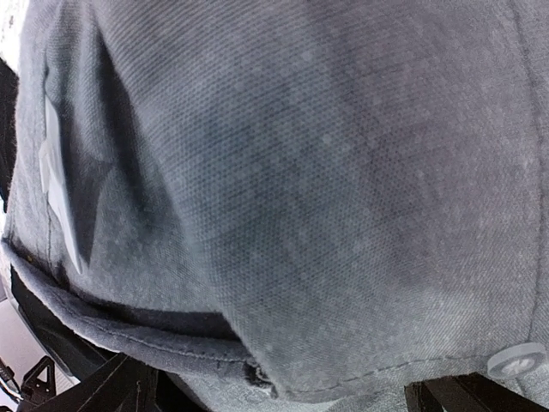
Question: Determine whether pixel (56, 358) or pixel (116, 367) is closer to the camera.
Answer: pixel (116, 367)

Question: Determine whether pixel (105, 387) or pixel (75, 367) is closer to the camera.
Answer: pixel (105, 387)

Question: In this picture, how far from the camera is pixel (108, 384)?
Answer: 6.2 cm

Question: What is the depth value of pixel (136, 360)?
Answer: 7.9 cm

